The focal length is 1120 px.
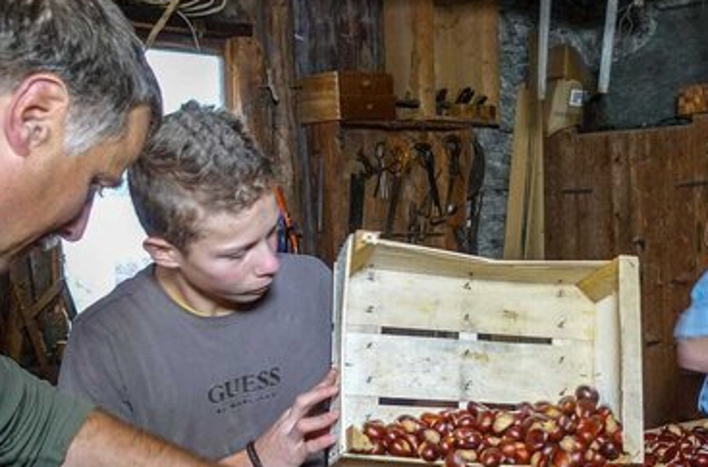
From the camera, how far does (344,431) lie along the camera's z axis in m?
2.35

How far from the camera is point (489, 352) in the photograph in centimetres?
259

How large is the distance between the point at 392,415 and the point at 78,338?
0.75 m

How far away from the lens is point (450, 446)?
7.71ft

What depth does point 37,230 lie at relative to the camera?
1.63m

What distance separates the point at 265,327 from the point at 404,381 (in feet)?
1.45

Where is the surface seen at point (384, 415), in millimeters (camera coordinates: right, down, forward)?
(68, 403, 2442)

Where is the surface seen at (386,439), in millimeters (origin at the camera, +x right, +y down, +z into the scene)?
(70, 436, 2345)

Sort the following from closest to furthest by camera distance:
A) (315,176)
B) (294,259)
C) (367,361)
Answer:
(367,361) → (294,259) → (315,176)

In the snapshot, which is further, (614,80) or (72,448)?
(614,80)

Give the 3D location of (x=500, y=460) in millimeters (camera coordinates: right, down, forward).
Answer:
(311, 481, 2324)

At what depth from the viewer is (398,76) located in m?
6.90

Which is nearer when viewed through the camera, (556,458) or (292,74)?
(556,458)

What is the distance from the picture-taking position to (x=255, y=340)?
8.96 feet

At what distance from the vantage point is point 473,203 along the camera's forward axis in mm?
7186

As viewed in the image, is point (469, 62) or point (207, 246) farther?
point (469, 62)

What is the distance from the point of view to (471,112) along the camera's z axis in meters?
6.96

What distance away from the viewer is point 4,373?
201cm

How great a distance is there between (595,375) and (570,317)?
0.49 ft

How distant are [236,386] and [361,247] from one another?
59 cm

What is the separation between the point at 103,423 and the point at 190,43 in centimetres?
410

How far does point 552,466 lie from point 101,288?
3.66m

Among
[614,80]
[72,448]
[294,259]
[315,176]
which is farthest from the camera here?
[614,80]
